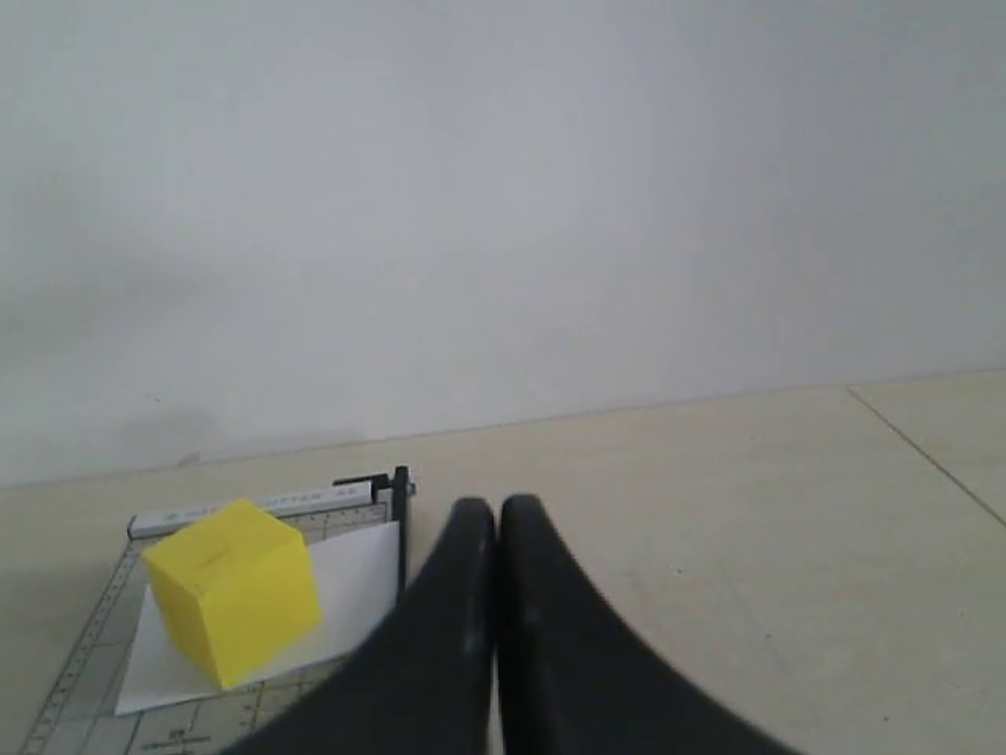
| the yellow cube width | 8.7 cm. |
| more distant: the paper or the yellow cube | The paper. |
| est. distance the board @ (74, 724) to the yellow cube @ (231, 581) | 10.3 cm. |
